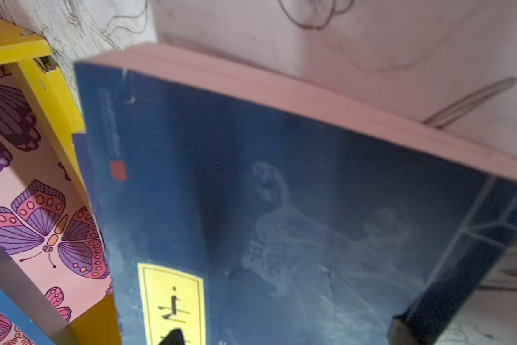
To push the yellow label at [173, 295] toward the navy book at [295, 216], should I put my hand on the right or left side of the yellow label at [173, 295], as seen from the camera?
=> left
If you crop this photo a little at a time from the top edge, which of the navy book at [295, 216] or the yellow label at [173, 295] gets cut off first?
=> the navy book
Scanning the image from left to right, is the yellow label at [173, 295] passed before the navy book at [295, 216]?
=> yes
